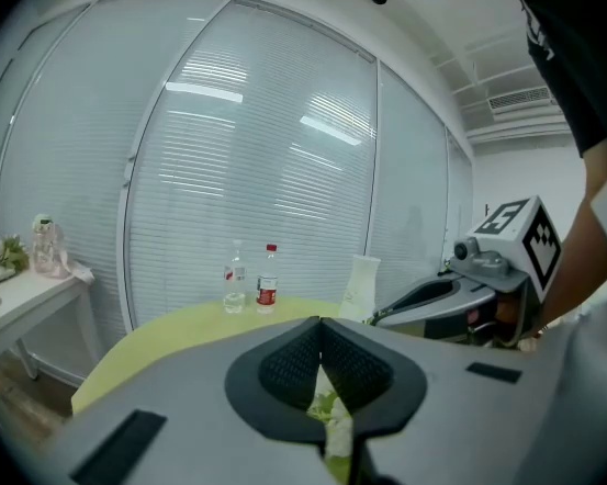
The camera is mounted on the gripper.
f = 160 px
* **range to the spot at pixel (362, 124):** 0.796 m
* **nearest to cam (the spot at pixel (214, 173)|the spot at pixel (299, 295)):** the spot at pixel (214, 173)
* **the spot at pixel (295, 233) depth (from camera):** 0.732 m
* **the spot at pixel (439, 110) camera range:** 1.151 m
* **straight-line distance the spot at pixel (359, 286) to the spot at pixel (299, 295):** 0.405 m
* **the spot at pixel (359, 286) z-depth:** 0.428 m
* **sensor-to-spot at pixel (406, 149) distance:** 0.962 m
